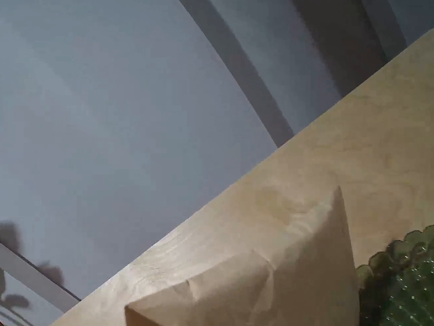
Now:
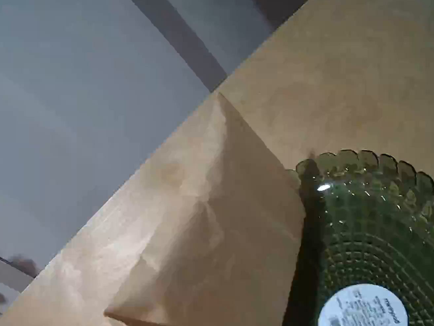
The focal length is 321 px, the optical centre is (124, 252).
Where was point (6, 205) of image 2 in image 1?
[43, 211]
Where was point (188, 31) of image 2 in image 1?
[245, 59]
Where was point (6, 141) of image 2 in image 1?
[52, 148]
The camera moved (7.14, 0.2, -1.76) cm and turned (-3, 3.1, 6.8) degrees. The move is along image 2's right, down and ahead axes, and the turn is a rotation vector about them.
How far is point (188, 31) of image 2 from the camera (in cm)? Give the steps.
In image 1: (245, 59)
Lens distortion: too large to triangulate
Depth ≈ 128.6 cm
